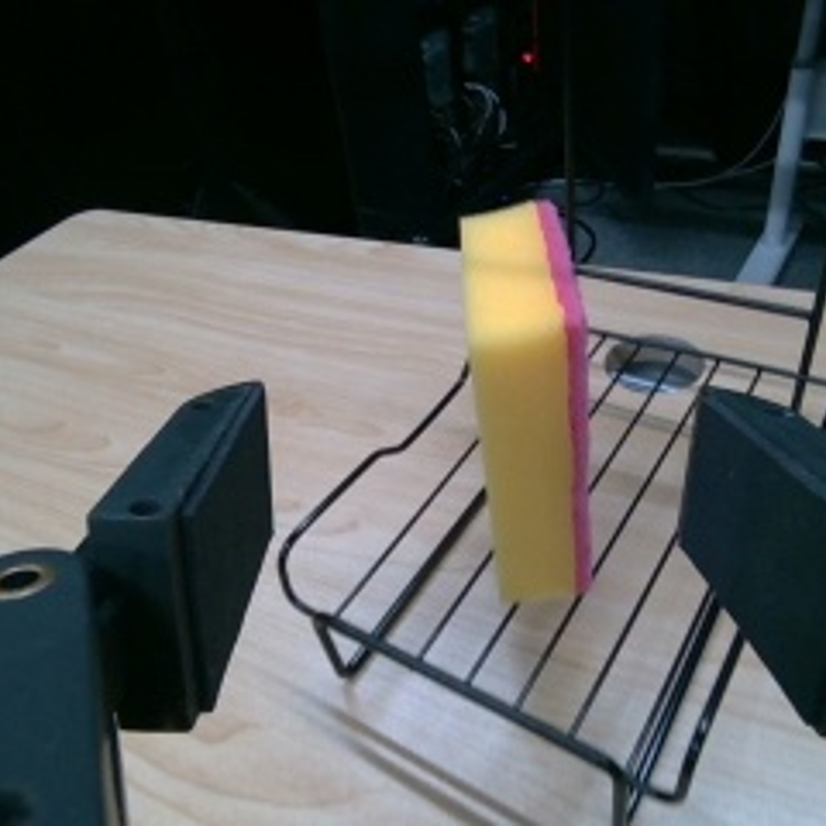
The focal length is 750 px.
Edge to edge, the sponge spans 28mm.
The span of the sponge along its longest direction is 124mm.
